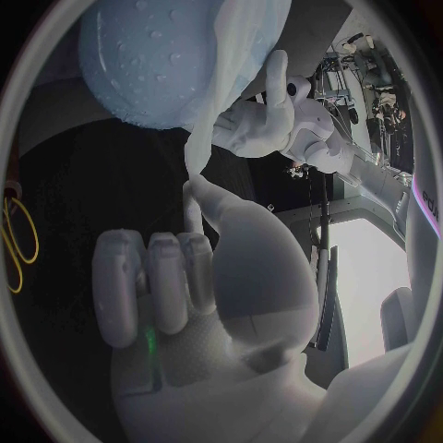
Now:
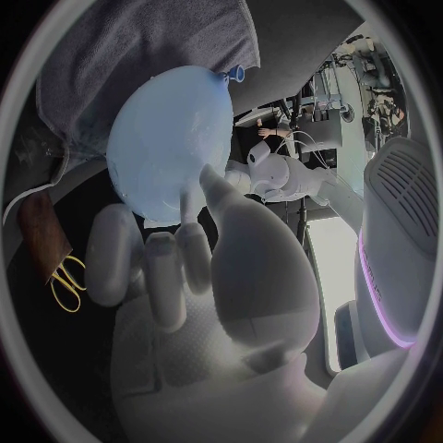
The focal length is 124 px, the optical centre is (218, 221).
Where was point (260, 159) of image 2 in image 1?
[302, 92]
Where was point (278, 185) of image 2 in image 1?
[325, 129]
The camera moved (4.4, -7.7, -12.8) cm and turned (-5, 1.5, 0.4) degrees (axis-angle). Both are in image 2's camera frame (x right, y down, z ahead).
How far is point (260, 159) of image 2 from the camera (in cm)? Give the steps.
In image 1: (302, 92)
Lens distortion: too large to triangulate
Depth by eye ≈ 25.6 cm
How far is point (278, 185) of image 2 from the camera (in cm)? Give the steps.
In image 1: (325, 129)
Lens distortion: too large to triangulate
Depth by eye ≈ 27.1 cm
